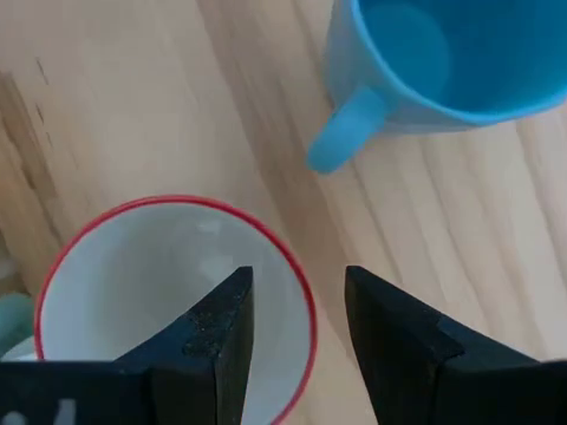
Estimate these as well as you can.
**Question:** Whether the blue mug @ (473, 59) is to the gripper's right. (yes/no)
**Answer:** Yes.

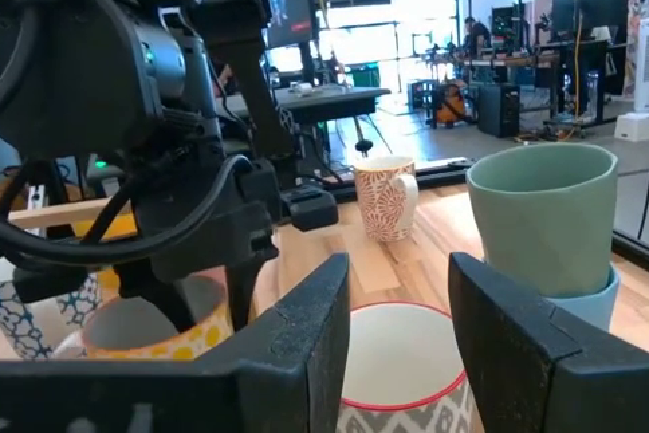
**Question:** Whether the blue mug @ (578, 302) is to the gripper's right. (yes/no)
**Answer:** Yes.

